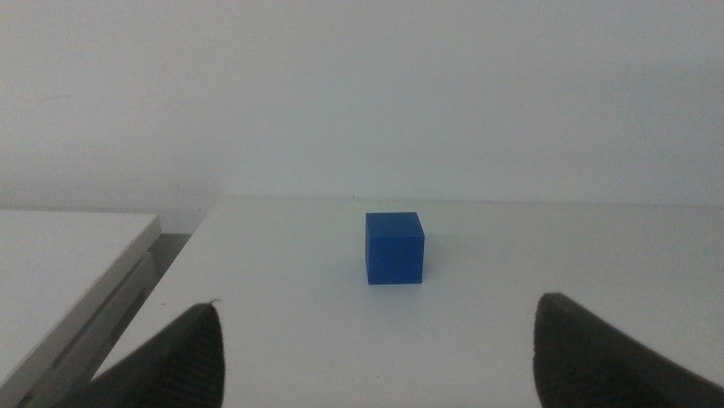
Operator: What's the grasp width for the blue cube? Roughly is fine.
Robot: 5 cm
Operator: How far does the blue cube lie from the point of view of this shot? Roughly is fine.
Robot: 44 cm
